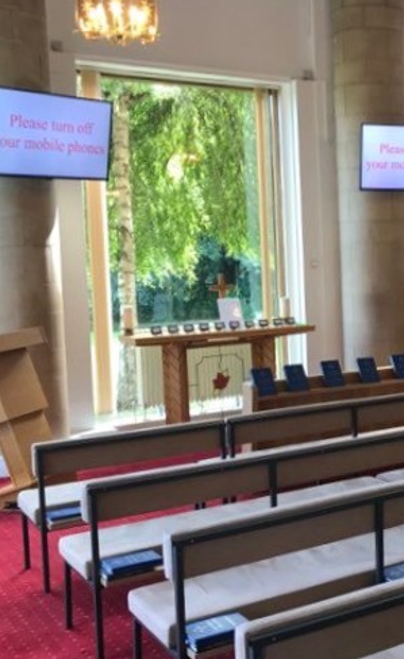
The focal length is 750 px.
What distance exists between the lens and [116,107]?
21.0 ft

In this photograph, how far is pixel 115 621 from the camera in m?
2.88

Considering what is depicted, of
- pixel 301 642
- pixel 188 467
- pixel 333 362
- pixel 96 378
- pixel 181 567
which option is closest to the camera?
pixel 301 642

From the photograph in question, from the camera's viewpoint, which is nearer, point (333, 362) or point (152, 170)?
point (333, 362)

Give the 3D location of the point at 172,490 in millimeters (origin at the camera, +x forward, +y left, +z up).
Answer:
(2536, 101, -547)

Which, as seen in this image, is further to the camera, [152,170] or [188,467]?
[152,170]

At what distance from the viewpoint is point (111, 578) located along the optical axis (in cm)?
250

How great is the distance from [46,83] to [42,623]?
153 inches

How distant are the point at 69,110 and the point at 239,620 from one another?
4.09m

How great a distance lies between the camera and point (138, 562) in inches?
100

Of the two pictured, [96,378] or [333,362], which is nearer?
[333,362]

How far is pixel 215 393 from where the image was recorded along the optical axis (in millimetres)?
6744

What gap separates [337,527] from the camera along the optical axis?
2167 millimetres

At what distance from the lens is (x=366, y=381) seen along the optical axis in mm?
4865

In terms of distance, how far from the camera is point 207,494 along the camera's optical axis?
8.54 ft

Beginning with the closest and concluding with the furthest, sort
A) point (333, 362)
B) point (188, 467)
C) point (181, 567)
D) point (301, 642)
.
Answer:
point (301, 642) → point (181, 567) → point (188, 467) → point (333, 362)

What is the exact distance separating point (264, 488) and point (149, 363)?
3.82 metres

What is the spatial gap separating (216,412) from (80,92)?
116 inches

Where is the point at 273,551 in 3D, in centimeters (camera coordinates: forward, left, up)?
(207, -20, -61)

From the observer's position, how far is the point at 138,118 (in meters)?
6.53

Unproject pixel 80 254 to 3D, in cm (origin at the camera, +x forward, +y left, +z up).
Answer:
(595, 97, 60)

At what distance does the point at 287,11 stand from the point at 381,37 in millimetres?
900

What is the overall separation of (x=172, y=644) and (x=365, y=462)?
1.22 metres
